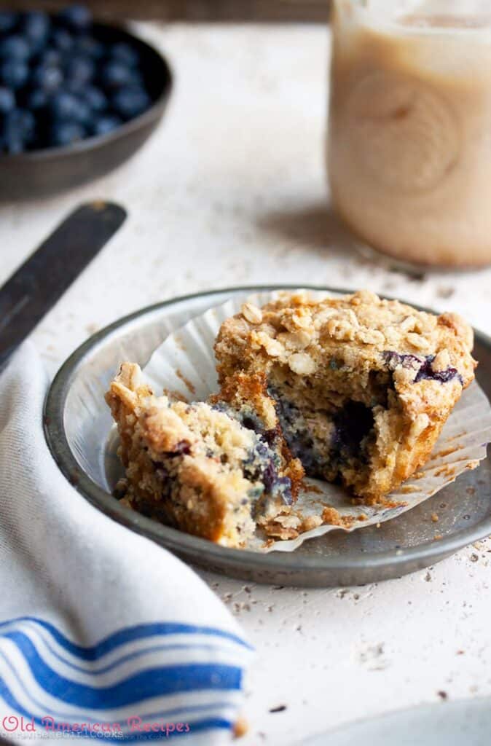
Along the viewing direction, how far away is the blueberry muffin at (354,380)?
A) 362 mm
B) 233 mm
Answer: A) 362 mm
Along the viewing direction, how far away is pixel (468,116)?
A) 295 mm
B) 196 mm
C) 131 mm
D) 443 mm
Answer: D) 443 mm
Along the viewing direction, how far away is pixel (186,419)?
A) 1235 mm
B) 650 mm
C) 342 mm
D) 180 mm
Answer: C) 342 mm
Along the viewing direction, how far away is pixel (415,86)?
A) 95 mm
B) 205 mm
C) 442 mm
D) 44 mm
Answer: C) 442 mm
